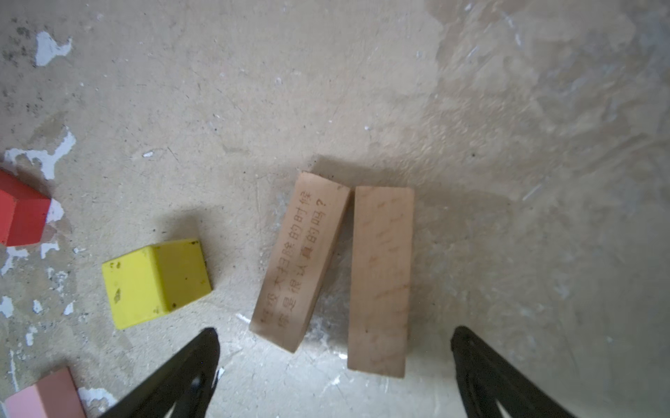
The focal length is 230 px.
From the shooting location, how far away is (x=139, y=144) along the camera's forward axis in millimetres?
139

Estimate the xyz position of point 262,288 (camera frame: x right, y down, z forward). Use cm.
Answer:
(-3.3, 3.5, 11.0)

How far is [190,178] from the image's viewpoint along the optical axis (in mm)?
133

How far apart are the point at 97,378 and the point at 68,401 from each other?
18mm

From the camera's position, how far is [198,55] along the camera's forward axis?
0.432 ft

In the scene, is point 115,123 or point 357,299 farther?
point 115,123

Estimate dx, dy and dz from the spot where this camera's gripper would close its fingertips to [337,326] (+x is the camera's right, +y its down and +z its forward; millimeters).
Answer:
(3, 5, 24)

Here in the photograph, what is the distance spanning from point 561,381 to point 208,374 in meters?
0.146

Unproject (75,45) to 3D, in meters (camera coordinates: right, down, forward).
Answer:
(-0.161, -0.095, 0.147)

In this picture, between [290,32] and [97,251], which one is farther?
[97,251]

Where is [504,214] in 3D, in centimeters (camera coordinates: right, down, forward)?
(7.5, 0.3, 10.4)

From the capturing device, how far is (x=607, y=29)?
97 mm

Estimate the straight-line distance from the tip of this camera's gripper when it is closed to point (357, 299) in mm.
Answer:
19

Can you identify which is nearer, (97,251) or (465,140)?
(465,140)

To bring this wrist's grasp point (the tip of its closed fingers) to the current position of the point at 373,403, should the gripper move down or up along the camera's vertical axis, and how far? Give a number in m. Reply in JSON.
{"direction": "down", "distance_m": 0.039}

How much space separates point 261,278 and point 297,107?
0.085m

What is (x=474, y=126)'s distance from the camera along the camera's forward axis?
106 millimetres

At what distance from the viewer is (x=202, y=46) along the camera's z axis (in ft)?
0.430

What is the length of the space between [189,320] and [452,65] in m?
0.183

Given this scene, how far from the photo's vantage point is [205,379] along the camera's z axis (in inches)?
3.42

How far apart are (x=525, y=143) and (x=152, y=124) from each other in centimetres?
19.3

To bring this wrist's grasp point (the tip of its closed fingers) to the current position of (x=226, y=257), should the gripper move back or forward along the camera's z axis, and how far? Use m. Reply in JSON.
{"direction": "forward", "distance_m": 0.034}

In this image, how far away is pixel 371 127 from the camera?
0.115 meters

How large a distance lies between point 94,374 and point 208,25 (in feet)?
0.681

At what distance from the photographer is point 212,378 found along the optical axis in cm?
9.2
